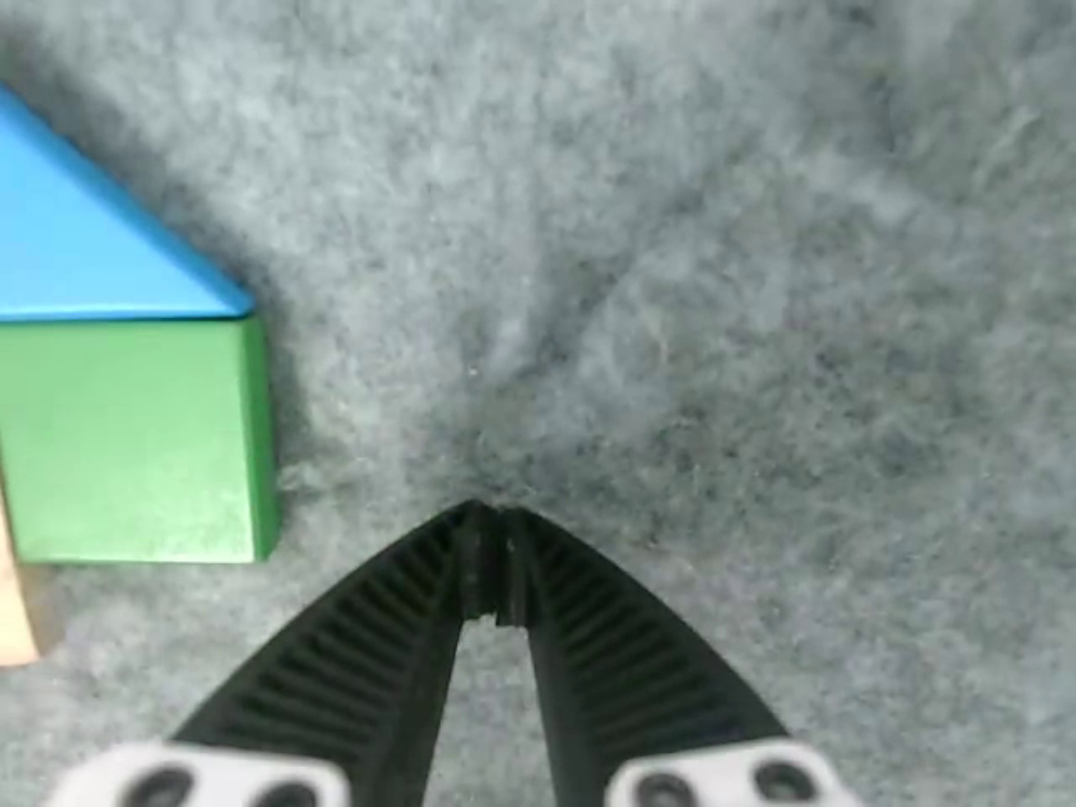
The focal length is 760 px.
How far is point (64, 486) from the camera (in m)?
0.107
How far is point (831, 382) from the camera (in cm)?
11.2
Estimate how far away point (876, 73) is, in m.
0.099
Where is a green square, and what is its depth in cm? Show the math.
Location: (137, 432)
Edge pixels: (134, 321), (141, 560)
Span in pixels = sqrt((141 - 134)^2 + (560 - 321)^2) = 239 px
Actual span ≈ 3.4 cm
Depth = focal length * actual span / span in pixels = 760 * 3.4 / 239 = 10.8 cm
